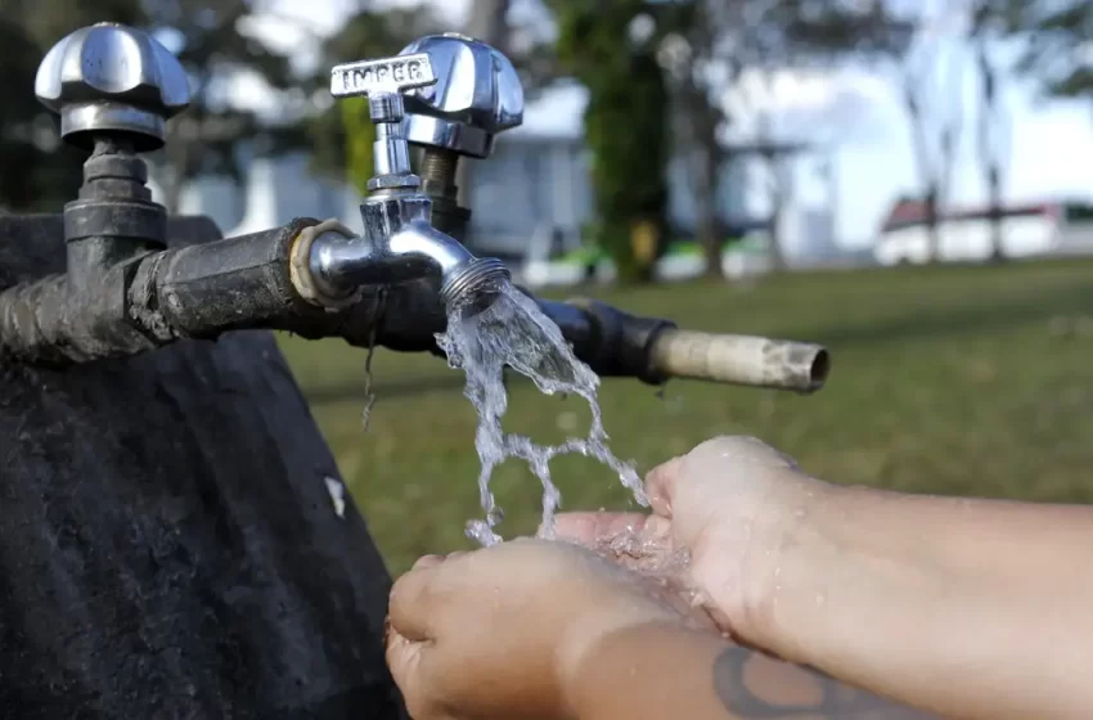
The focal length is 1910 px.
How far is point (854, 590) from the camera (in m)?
0.68
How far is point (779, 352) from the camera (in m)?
0.89
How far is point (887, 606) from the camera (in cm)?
67.2
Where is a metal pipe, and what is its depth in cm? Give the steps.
Position in the image: (741, 360)
Edge pixels: (650, 350), (830, 369)
Span in the image = sqrt((830 - 650)^2 + (369 - 350)^2) = 181 px
True span: about 8.5 cm
Distance = focal length * true span / span in the image = 1910 * 8.5 / 181 = 89.7 cm
